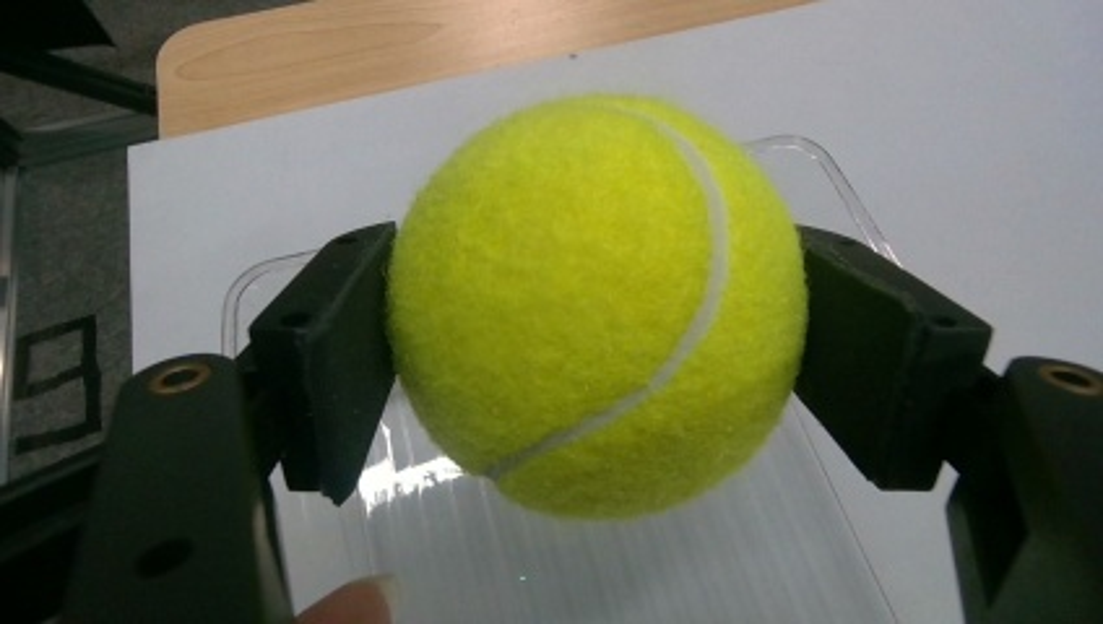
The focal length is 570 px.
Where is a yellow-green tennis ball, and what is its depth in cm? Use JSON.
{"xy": [591, 300], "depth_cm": 7.7}
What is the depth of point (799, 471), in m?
0.186
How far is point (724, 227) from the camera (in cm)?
8.1
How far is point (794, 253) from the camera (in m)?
0.091
